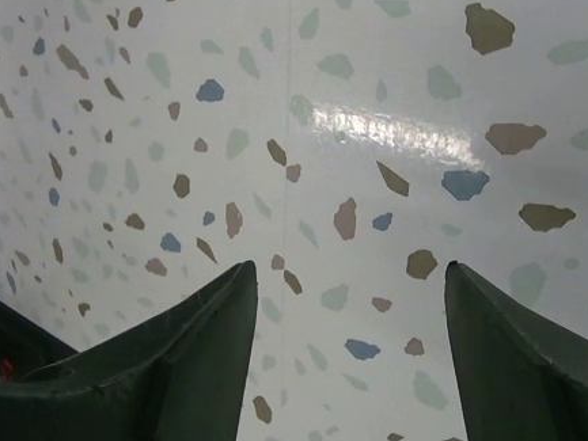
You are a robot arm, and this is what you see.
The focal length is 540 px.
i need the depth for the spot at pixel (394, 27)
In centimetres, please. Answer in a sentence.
Along the camera's viewing axis, the spot at pixel (394, 27) is 19.7 cm out.

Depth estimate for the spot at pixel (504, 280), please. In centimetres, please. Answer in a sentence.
The distance from the camera to the spot at pixel (504, 280) is 20.1 cm.

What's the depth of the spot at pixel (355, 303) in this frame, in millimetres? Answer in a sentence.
The spot at pixel (355, 303) lies at roughly 252 mm from the camera.

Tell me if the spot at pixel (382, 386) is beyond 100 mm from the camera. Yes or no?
Yes.

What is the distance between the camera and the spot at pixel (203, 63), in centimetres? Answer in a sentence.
From the lens, the spot at pixel (203, 63) is about 26.4 cm away.

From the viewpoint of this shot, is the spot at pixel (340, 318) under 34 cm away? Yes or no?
Yes.

